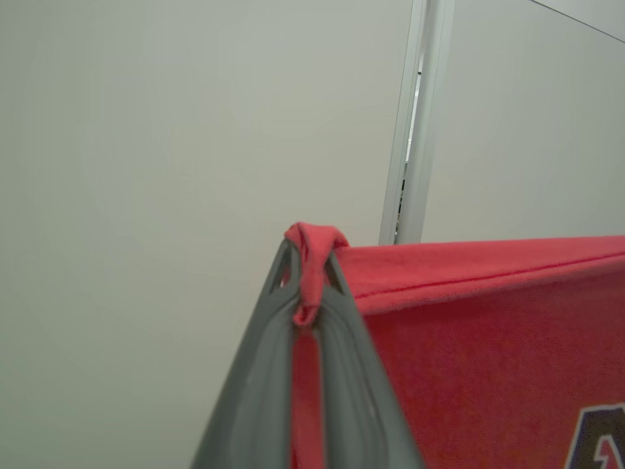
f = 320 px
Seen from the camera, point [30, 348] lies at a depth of 15 inches.
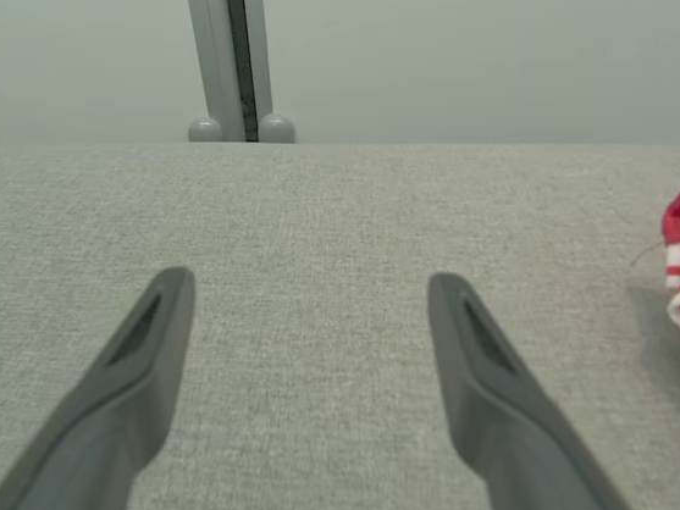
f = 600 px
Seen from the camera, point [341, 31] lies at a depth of 23 inches.
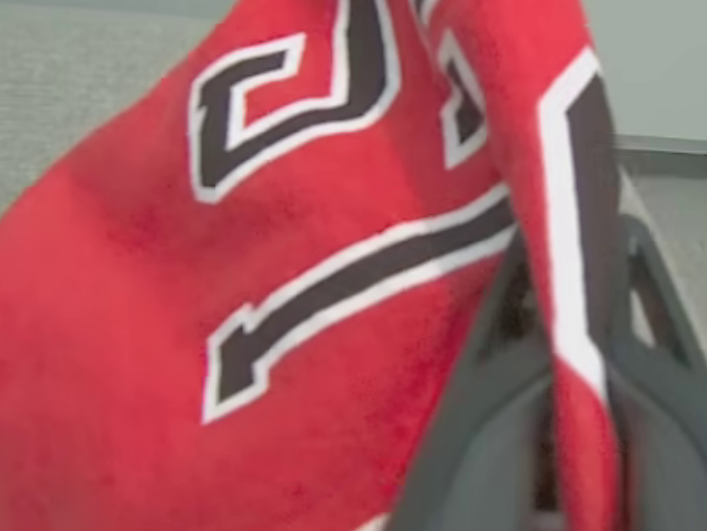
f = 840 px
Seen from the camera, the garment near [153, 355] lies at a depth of 6 inches.
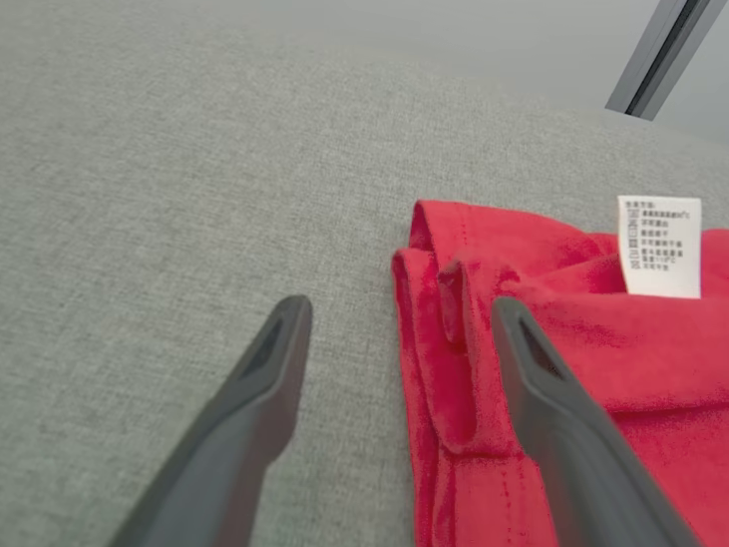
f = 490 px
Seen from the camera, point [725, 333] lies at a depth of 5 inches.
